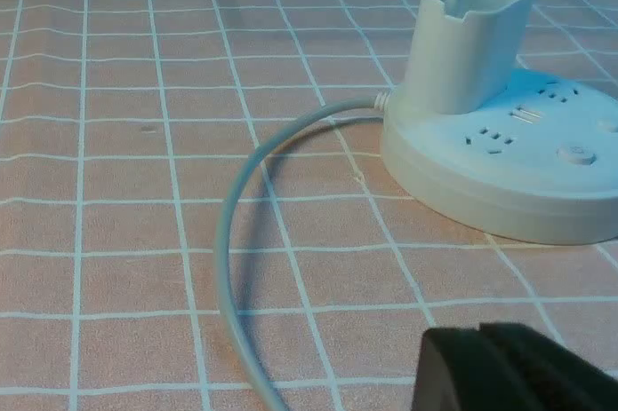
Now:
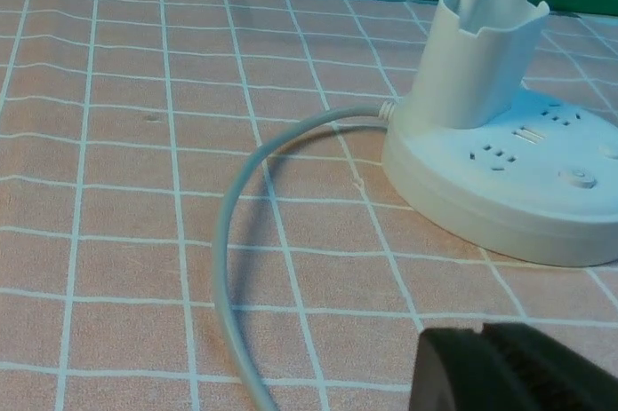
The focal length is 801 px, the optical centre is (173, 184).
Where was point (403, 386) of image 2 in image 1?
[413, 379]
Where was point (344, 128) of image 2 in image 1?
[341, 122]
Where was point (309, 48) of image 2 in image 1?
[301, 44]
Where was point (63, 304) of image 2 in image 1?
[70, 324]
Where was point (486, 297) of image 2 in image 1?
[495, 281]
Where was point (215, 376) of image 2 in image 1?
[226, 384]
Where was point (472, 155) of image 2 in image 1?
[468, 140]
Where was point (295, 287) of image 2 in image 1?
[301, 287]
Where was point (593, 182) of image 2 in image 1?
[593, 158]
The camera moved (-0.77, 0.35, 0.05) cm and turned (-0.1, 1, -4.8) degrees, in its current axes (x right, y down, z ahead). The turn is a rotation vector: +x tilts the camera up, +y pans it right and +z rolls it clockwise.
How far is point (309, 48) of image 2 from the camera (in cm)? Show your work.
In image 1: (301, 44)
Lens distortion: small
Corrected for the turn = (301, 44) rotated by (0.1, -1, 4.8) degrees = (298, 54)
Parallax in x = 298 - 309 = -11 px
Pixels from centre = 298 - 173 = 125 px
Depth = (focal length × move right - pixels from centre × move ahead) / parallax = (801 × (-0.77) - 125 × 0.05) / (-11) = (-616.77 - 6.25) / (-11) = -623.02 / (-11) = 56.6 cm
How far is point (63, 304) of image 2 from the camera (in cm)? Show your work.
In image 1: (70, 324)
Lens distortion: small
Corrected for the turn = (70, 324) rotated by (0.1, -1, 4.8) degrees = (44, 313)
Parallax in x = 44 - 63 = -19 px
Pixels from centre = 44 - 173 = -129 px
Depth = (focal length × move right - pixels from centre × move ahead) / parallax = (801 × (-0.77) - (-129) × 0.05) / (-19) = (-616.77 - (-6.45)) / (-19) = -610.32 / (-19) = 32.1 cm
